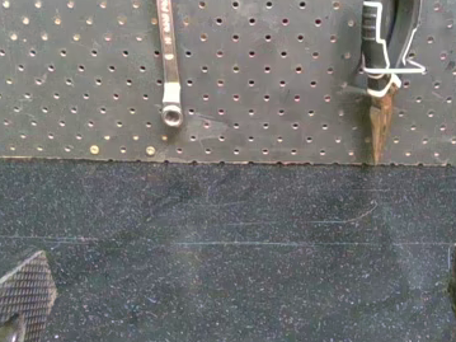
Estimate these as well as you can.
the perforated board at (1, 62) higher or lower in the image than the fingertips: Higher
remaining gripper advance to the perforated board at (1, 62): 248 millimetres
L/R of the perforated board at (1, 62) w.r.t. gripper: Left
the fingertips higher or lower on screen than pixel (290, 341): Higher
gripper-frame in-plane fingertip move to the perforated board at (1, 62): 218 millimetres left / 37 millimetres down
